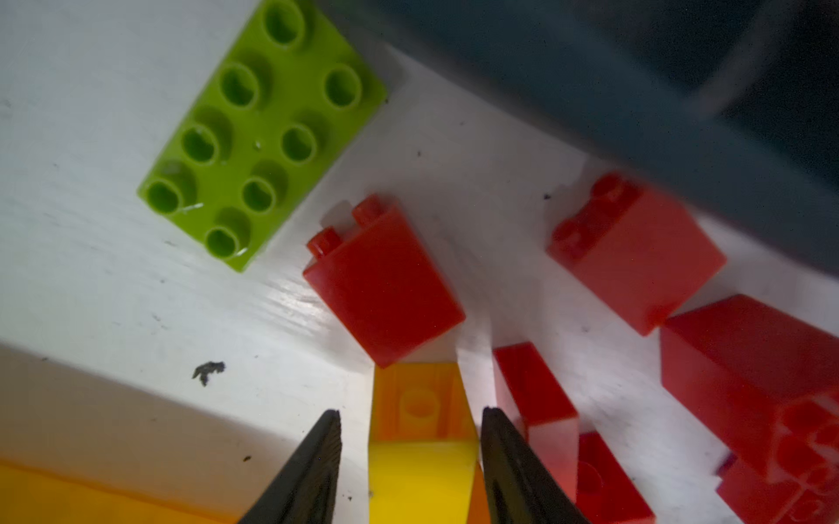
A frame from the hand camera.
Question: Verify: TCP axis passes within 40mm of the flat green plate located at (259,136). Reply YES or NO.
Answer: NO

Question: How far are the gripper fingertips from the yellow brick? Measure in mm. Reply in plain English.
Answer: About 15mm.

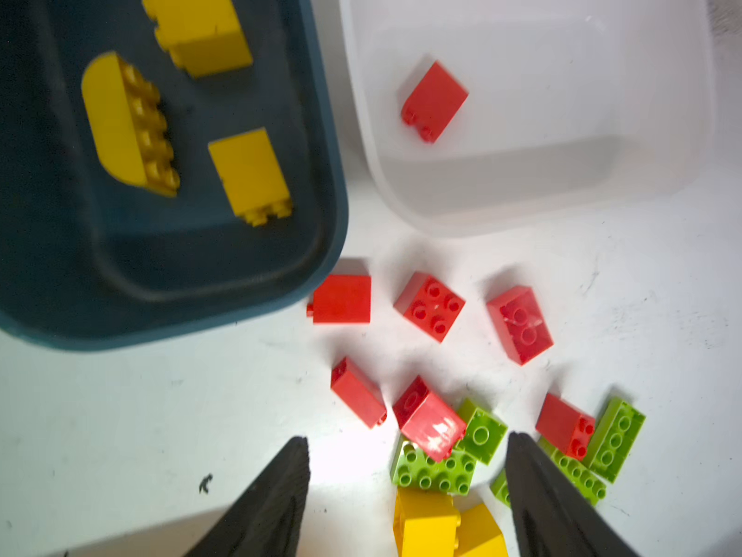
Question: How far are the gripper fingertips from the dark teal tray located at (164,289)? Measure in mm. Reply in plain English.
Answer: About 192mm.

